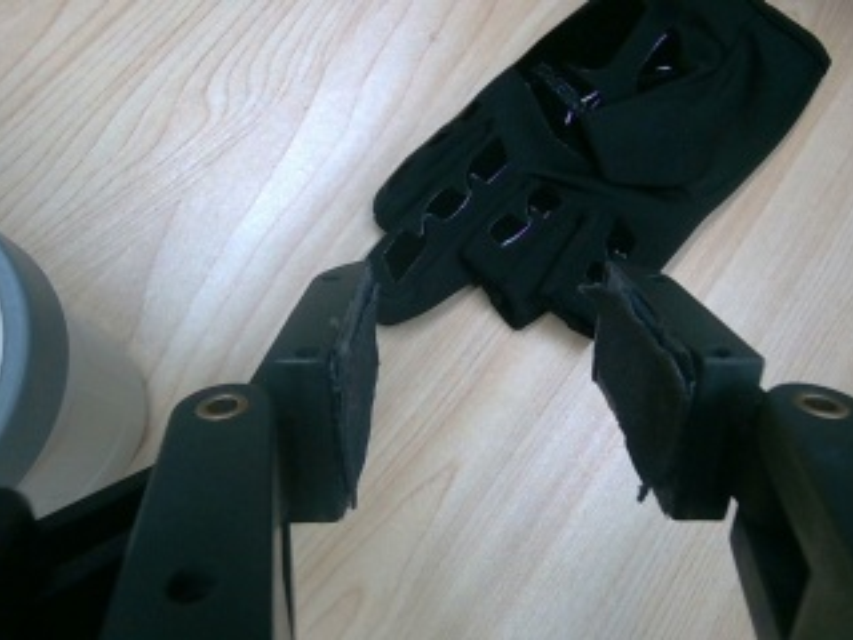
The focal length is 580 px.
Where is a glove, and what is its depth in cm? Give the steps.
Position in the image: (617, 132)
Endpoints: (502, 75), (670, 257)
Span in pixels = √((670 − 502)² + (257 − 75)²) = 248 px
Physical span ≈ 9.5 cm
Distance = focal length × physical span / span in pixels = 580 × 9.5 / 248 = 22.2 cm
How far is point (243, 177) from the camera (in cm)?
21.0
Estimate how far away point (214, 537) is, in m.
0.056
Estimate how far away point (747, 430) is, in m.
0.078
